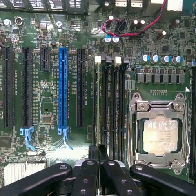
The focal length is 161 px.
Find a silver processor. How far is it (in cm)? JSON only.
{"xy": [160, 137], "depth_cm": 19.2}
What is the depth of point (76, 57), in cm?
18.9
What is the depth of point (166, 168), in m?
0.196
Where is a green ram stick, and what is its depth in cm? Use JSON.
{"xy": [98, 102], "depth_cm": 18.5}
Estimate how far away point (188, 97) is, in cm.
20.1
